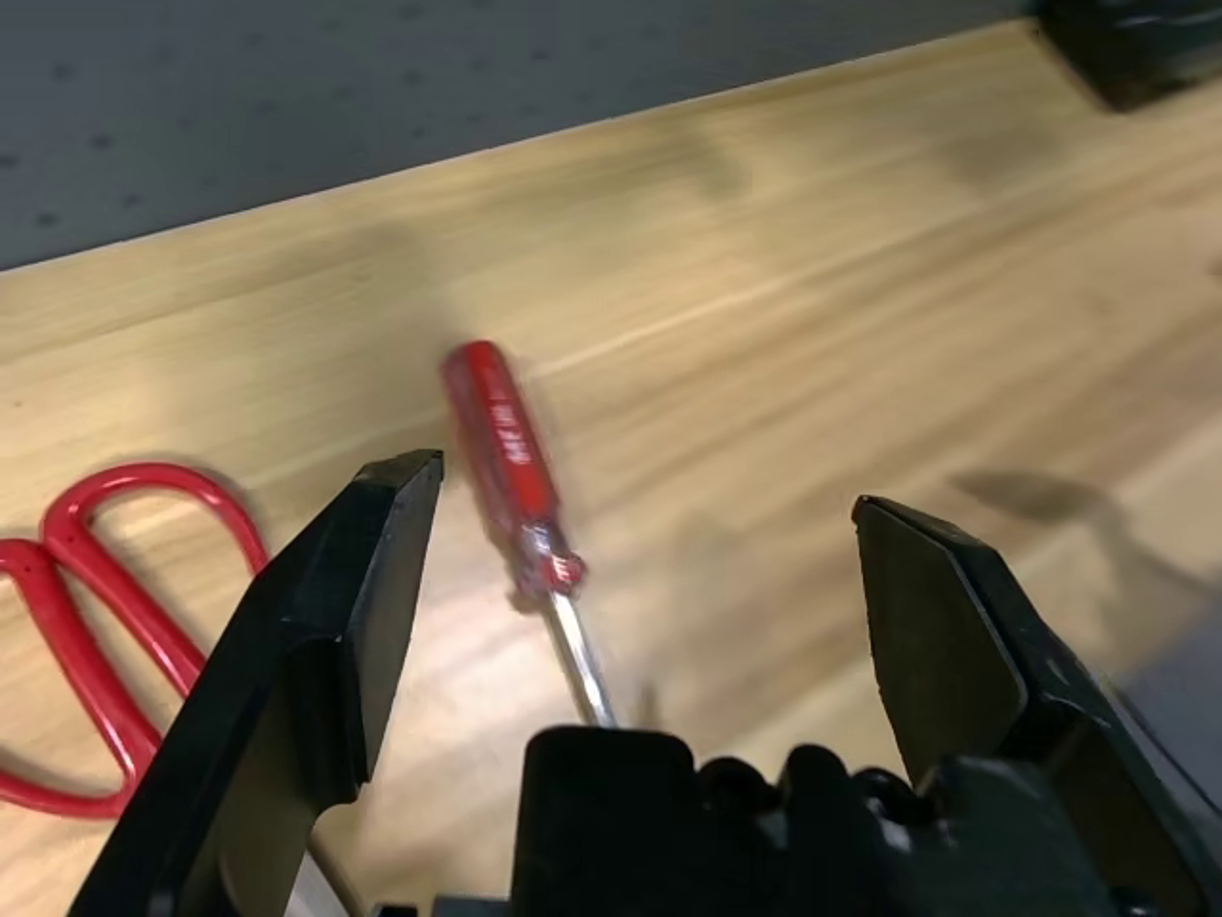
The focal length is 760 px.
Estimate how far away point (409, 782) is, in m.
0.21
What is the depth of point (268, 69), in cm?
21.3
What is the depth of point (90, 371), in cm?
24.3
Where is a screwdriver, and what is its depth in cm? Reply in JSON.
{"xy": [506, 461], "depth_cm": 23.3}
